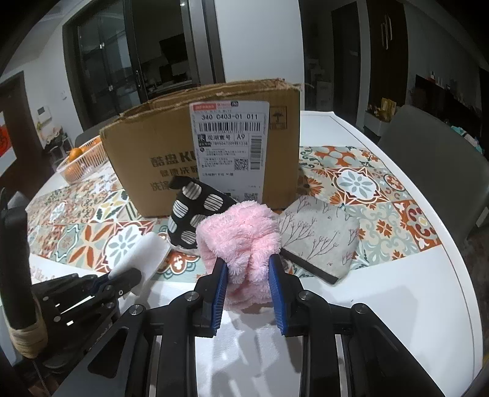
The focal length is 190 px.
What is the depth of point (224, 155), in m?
0.186
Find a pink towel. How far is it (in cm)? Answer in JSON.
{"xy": [243, 234], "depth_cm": 12.0}
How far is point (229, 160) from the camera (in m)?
0.190
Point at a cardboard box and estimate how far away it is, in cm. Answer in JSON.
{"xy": [148, 145], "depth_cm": 17.5}
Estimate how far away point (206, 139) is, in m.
0.173
